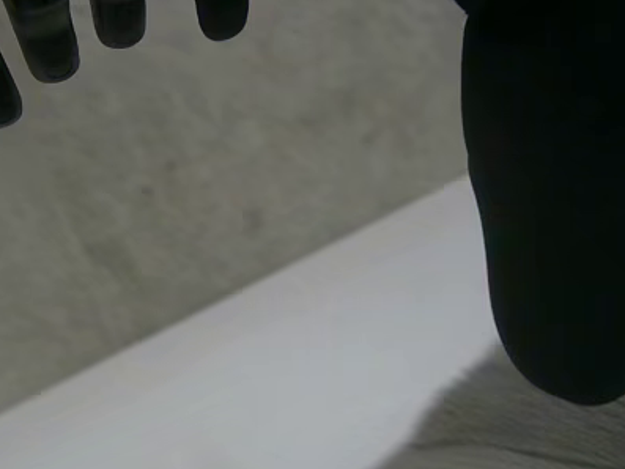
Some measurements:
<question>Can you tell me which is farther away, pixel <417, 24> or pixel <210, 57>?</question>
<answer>pixel <417, 24></answer>
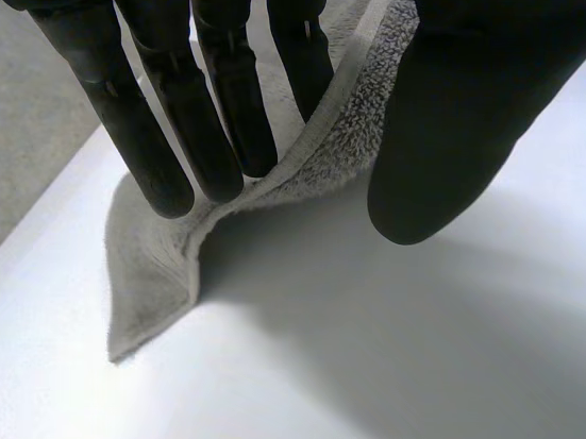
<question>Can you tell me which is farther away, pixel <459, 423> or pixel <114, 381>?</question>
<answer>pixel <114, 381></answer>
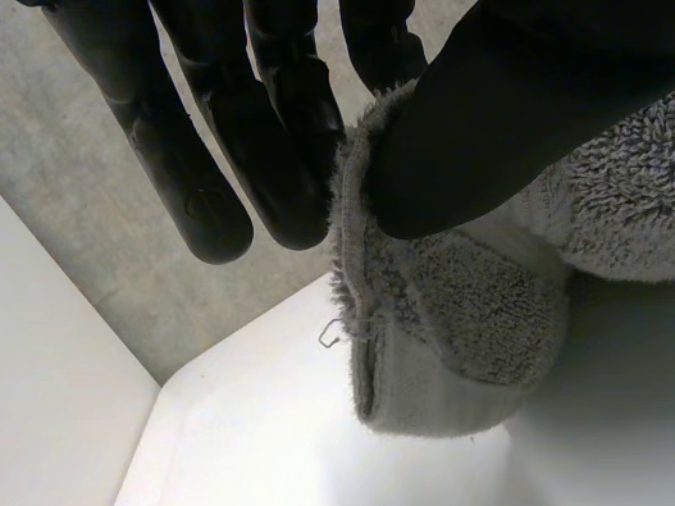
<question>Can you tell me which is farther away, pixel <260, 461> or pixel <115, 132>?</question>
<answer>pixel <115, 132></answer>
